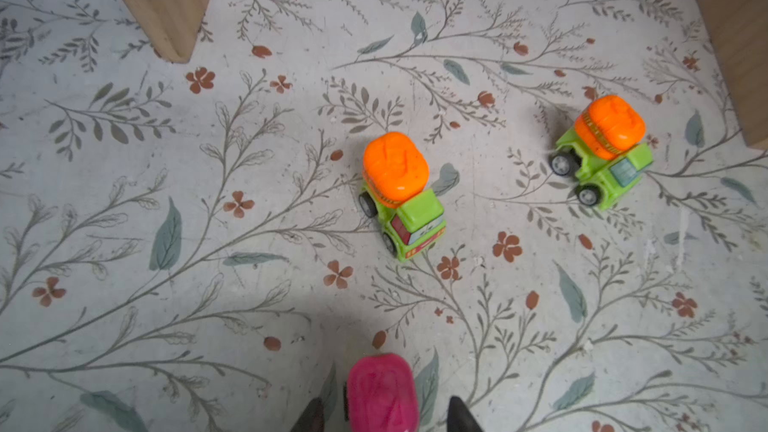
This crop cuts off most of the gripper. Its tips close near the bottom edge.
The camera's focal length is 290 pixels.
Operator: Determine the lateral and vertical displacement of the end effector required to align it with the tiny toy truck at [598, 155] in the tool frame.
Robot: 11.7 centimeters right, 6.1 centimeters up
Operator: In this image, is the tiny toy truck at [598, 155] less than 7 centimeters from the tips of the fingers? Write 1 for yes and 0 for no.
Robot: 0
